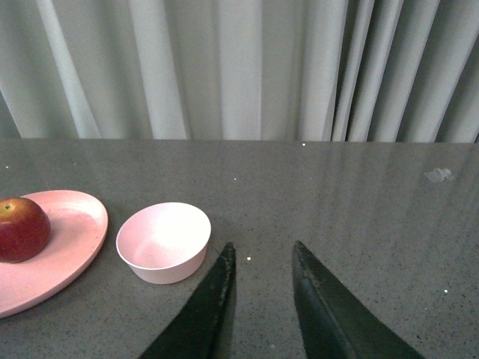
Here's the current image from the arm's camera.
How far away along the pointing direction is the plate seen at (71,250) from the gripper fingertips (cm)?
roughly 23.4 centimetres
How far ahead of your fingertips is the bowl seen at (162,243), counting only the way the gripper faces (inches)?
roughly 9.8 inches
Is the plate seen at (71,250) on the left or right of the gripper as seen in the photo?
left
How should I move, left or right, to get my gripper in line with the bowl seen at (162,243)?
left
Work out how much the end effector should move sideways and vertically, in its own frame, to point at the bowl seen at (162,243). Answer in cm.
left by 11.9 centimetres, down by 21.9 centimetres
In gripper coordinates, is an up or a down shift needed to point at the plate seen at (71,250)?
down
